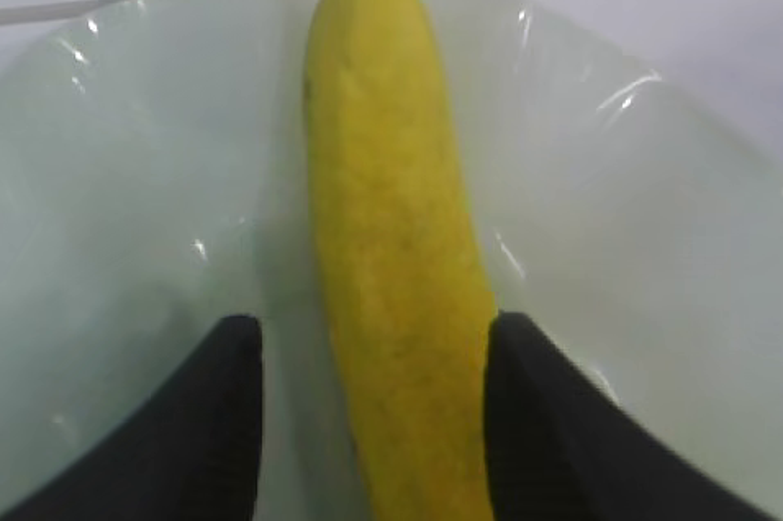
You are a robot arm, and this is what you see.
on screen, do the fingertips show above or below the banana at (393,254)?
below
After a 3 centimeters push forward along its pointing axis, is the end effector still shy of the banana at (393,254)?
yes
